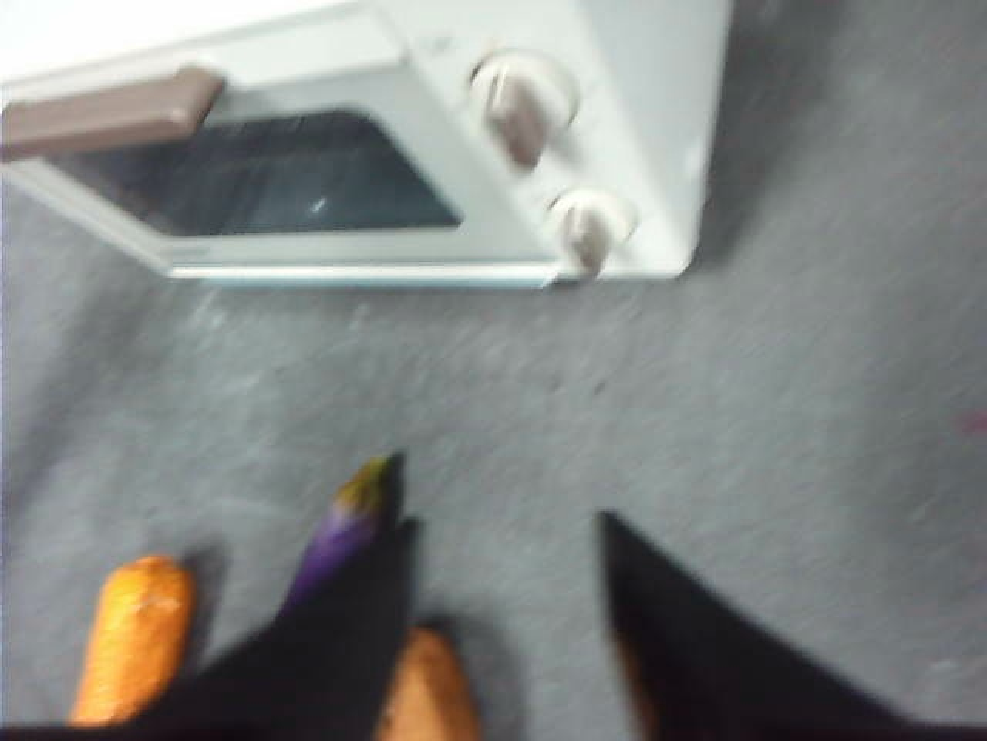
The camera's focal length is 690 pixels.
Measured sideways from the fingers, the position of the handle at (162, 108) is 0.124m left.
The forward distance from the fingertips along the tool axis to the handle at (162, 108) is 0.166m.
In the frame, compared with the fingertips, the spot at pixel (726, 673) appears lower.
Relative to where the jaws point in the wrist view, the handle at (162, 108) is 0.068m up.
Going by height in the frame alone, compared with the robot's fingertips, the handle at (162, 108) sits higher.
